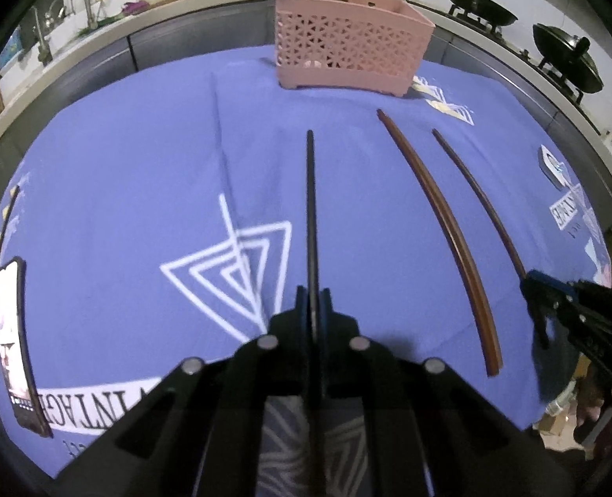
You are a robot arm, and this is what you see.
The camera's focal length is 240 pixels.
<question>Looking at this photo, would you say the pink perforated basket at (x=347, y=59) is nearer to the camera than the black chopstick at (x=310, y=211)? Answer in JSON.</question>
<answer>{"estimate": false}</answer>
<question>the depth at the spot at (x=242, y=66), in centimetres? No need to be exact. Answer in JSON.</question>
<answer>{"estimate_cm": 24}</answer>
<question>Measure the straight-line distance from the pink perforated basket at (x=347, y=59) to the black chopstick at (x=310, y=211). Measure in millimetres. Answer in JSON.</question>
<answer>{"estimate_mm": 174}</answer>
